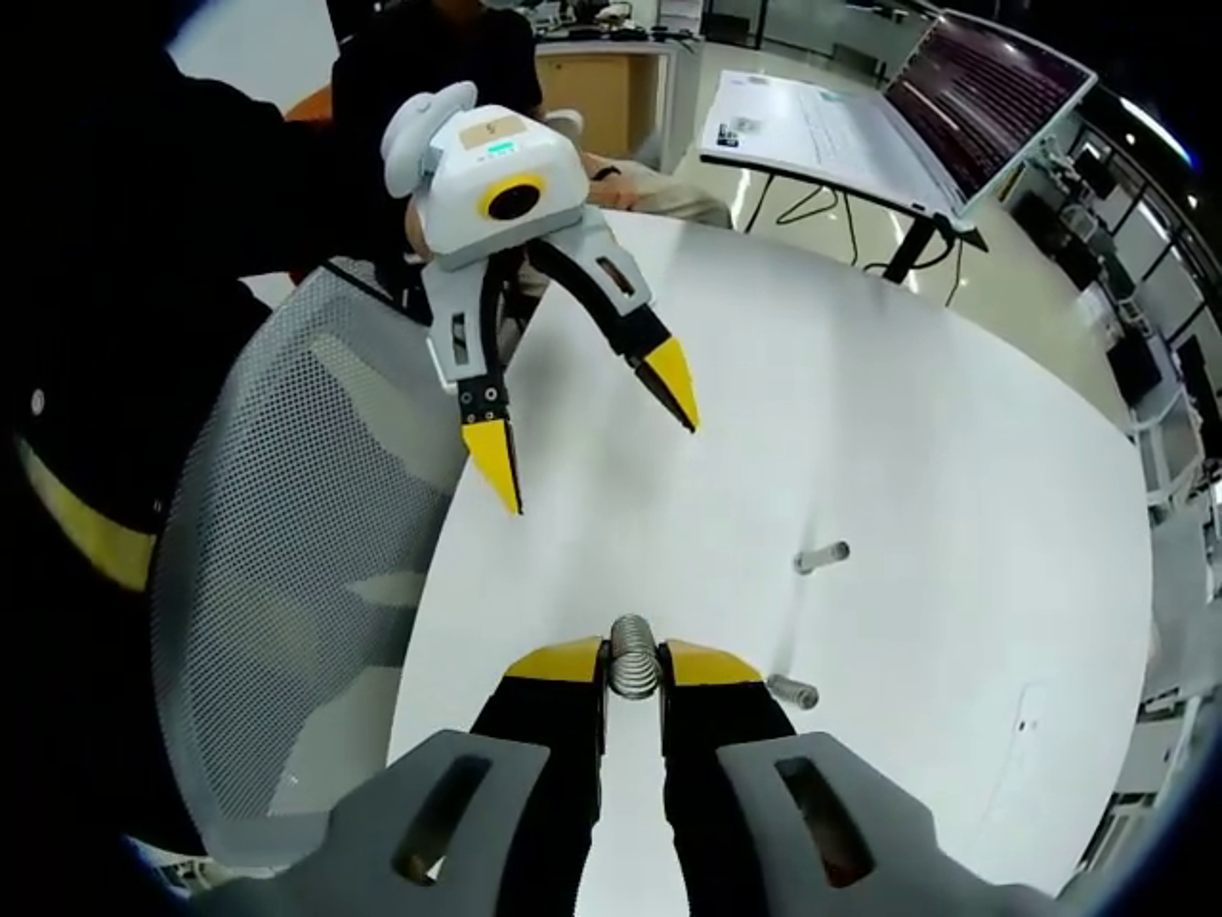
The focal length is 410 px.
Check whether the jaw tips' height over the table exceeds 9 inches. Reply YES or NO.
NO
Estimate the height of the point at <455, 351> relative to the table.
Relative to the table, the height of the point at <455, 351> is 5.1 inches.
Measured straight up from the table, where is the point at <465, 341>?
Measured up from the table, the point at <465, 341> is at 5.2 inches.
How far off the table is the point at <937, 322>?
The point at <937, 322> is 0.0 inches above the table.
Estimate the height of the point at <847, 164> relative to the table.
Measured up from the table, the point at <847, 164> is at 5.6 inches.
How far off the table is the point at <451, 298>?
Measured up from the table, the point at <451, 298> is at 5.7 inches.
